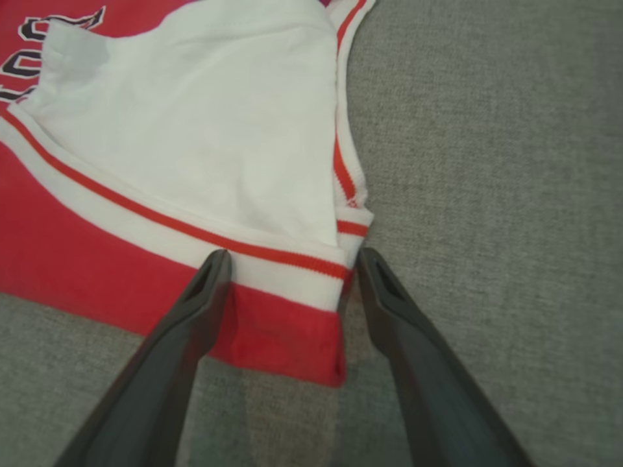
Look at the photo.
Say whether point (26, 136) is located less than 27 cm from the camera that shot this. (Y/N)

Y.

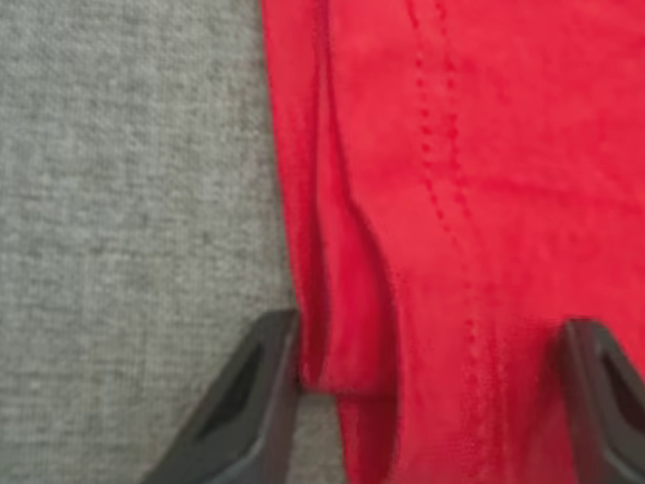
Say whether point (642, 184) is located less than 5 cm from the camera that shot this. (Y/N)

N.

